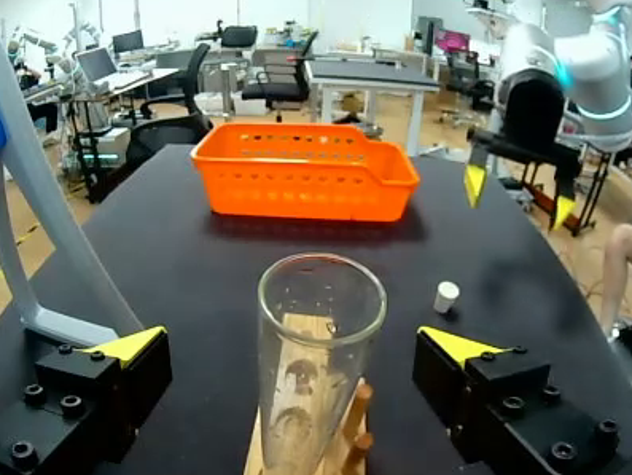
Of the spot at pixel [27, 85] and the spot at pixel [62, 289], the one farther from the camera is the spot at pixel [27, 85].
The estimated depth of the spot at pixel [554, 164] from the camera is 0.31 meters.
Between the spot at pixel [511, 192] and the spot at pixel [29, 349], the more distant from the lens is the spot at pixel [511, 192].
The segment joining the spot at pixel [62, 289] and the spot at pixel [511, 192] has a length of 2.45 meters.
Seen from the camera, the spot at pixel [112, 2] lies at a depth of 3.87 meters.
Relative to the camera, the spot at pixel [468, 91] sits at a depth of 3.42 meters.
